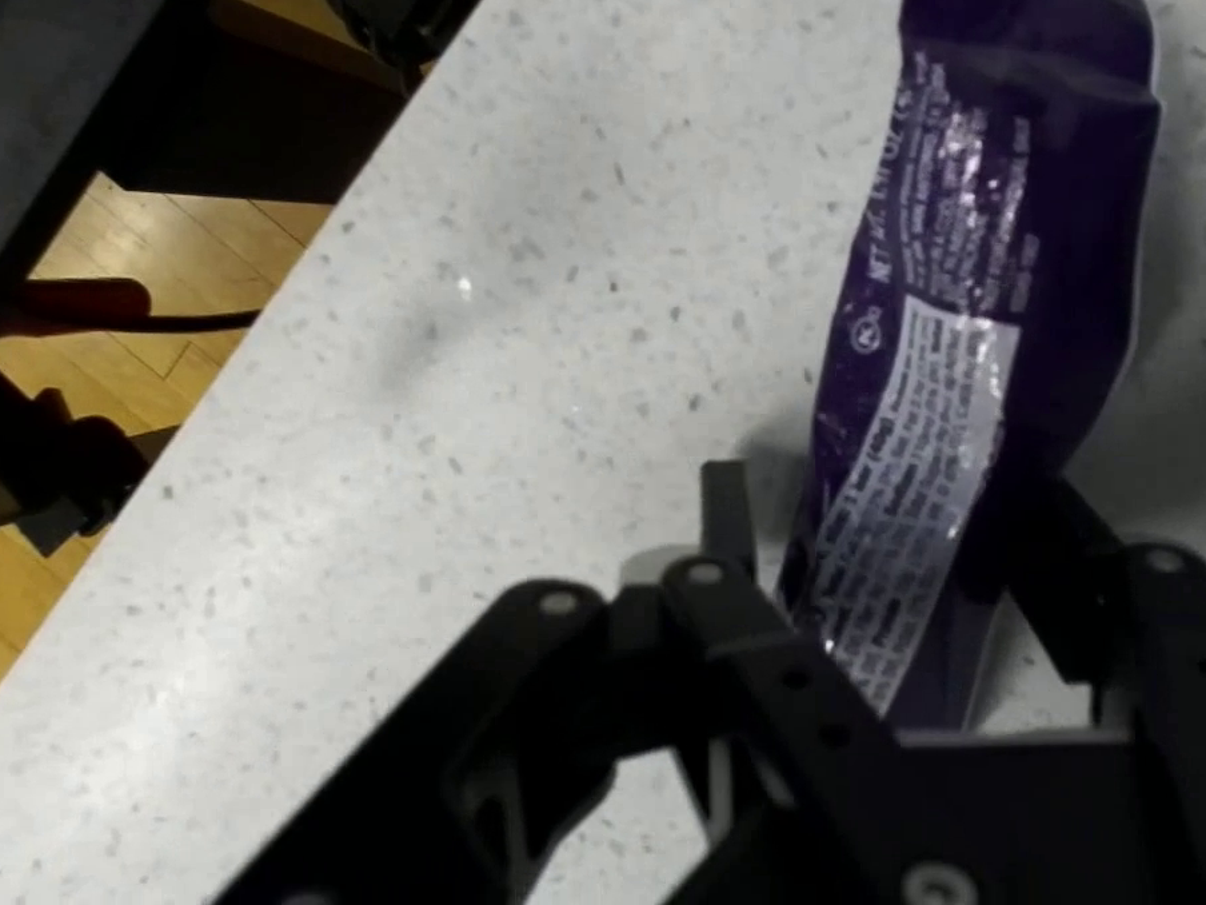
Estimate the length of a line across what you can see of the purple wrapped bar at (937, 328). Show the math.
Real size: about 4.3 cm
Endpoints: (835, 307), (1122, 368)
Apparent size = sqrt((1122 - 835)^2 + (368 - 307)^2) = 293 px
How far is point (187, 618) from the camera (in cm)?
19.4
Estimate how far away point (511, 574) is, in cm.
18.4
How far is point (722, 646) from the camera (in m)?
0.106
